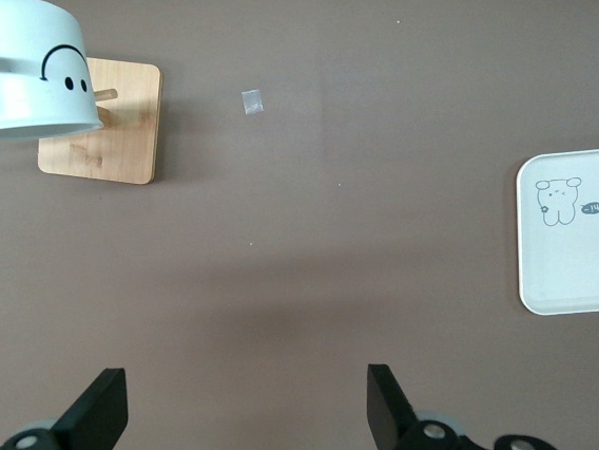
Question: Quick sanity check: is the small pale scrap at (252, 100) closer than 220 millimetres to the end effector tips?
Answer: No

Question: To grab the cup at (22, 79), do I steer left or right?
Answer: left

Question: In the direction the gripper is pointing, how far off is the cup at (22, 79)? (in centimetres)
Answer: 12.3

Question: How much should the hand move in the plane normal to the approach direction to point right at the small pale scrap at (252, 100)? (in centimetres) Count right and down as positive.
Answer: -2.1, -18.9

